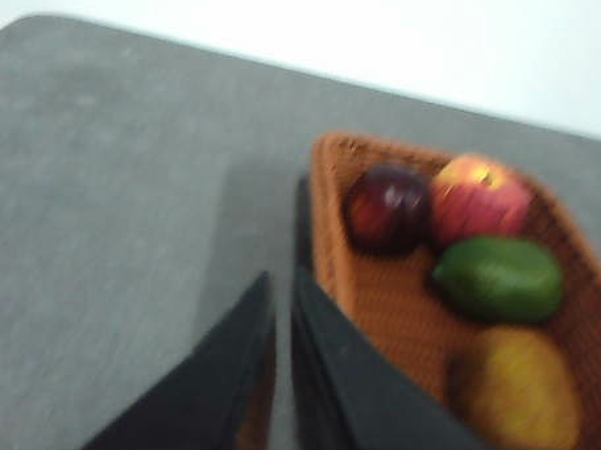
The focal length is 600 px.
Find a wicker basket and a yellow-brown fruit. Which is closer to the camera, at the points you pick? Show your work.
Wicker basket: pixel (380, 316), depth ~ 37.7 cm
Yellow-brown fruit: pixel (518, 387), depth ~ 29.0 cm
Compare the depths: 29.0 < 37.7
Closer: yellow-brown fruit
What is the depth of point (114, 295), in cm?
35.2
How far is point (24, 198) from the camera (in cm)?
41.0
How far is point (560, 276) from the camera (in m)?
0.386
